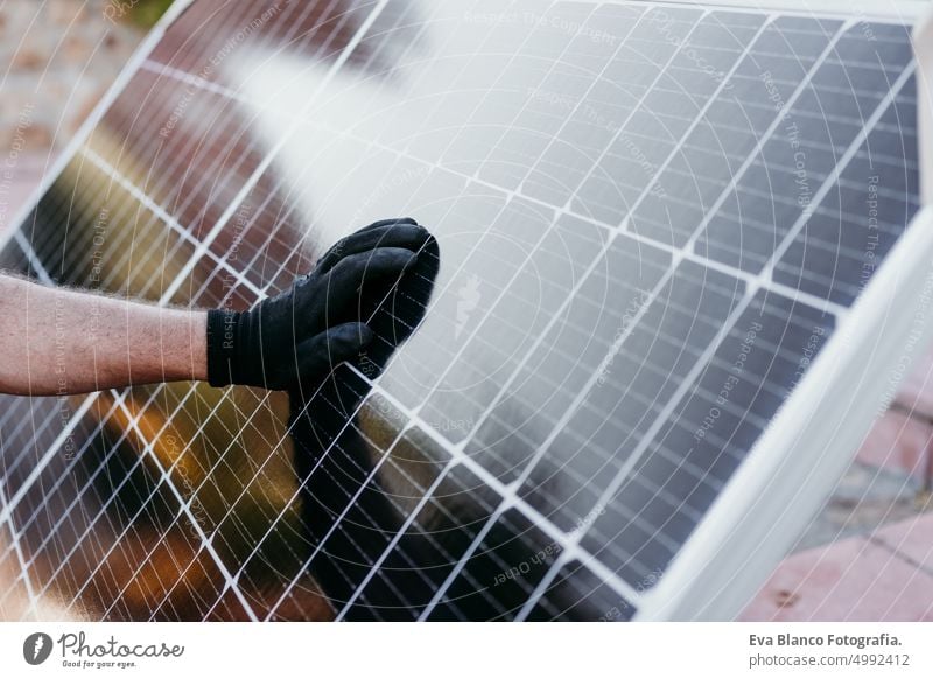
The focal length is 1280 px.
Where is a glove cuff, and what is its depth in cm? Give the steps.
Position in the image: (222, 345)
Endpoints: (219, 385), (223, 309)
Span in the image = √((223 - 219)² + (385 - 309)²) = 76 px
Actual span ≈ 6.3 cm
Depth = focal length · actual span / span in the image = 1280 · 6.3 / 76 = 106.1 cm
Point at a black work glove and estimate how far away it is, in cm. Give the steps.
Position in the image: (313, 313)
Endpoints: (212, 385), (425, 231)
Span in the image = √((425 - 212)² + (385 - 231)²) = 263 px
Actual span ≈ 21.0 cm
Depth = focal length · actual span / span in the image = 1280 · 21.0 / 263 = 102.2 cm
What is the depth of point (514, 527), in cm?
95.4
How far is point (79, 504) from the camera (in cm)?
114.7
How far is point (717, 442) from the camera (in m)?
0.900
